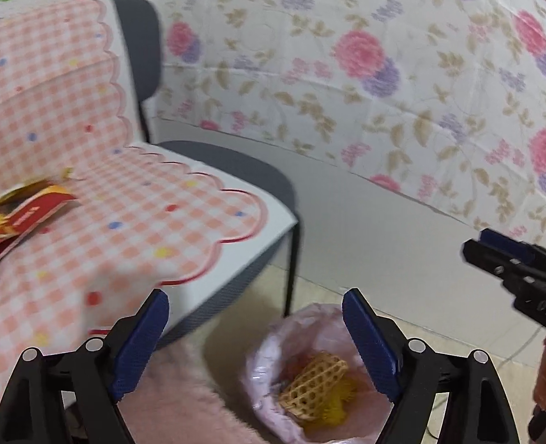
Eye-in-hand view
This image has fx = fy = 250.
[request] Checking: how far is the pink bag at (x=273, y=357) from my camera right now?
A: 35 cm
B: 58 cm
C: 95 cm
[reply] A: 35 cm
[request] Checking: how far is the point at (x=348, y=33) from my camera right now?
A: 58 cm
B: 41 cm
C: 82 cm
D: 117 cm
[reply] B: 41 cm
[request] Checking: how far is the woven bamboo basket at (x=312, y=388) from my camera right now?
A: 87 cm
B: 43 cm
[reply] B: 43 cm
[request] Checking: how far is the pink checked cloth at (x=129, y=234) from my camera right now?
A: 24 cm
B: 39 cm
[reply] A: 24 cm
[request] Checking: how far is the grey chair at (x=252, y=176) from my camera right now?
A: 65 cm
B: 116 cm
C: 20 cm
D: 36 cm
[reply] D: 36 cm
